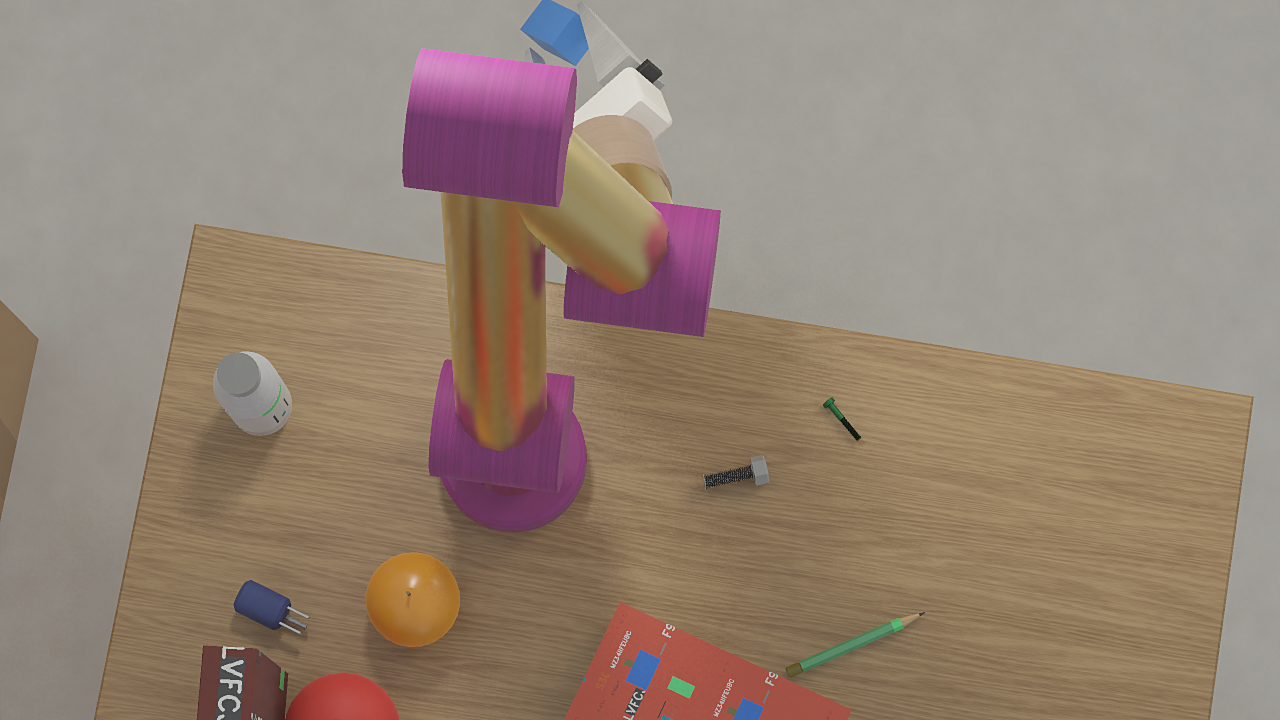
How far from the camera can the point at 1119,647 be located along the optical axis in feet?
7.660

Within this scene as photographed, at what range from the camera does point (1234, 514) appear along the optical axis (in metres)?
2.352

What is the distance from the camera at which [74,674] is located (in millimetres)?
3038

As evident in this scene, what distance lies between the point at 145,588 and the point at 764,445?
47.1cm

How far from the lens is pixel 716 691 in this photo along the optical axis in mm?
2299

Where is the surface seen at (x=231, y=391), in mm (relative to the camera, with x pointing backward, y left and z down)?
(-2257, 290, 22)

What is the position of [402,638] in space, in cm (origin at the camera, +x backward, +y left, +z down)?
(-229.8, 17.1, 20.1)

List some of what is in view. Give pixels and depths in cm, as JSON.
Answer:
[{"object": "bottle", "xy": [252, 393], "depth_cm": 227.3}, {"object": "bolt", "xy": [745, 473], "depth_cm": 235.1}]

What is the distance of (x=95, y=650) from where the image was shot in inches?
119.78

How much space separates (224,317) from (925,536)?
1.803ft

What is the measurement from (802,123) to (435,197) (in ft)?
1.208

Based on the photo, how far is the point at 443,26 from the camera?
315.9 cm

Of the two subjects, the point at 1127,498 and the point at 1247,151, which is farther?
the point at 1247,151

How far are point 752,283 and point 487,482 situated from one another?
927 mm

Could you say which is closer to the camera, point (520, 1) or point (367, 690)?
point (367, 690)

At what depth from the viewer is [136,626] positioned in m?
2.350

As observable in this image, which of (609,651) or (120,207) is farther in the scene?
(120,207)

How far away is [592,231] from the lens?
193.4 centimetres
